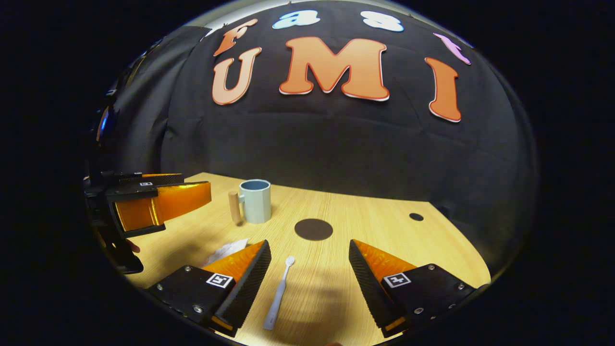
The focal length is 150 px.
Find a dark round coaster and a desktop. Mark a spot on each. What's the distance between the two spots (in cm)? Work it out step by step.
Dark round coaster: pixel (313, 229), depth ≈ 33.7 cm
Desktop: pixel (384, 230), depth ≈ 33.3 cm
Difference across the image ≈ 18.0 cm
Depth difference = 33.7 − 33.3 = 0.4 cm
Straight-line distance = √(difference across the image² + depth difference²) = √(18.0² + 0.4²) = 18.0 cm
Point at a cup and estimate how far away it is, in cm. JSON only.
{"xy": [255, 200], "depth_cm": 32.2}
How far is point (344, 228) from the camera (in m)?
0.344
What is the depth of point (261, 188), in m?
0.374
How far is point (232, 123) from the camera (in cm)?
56.4
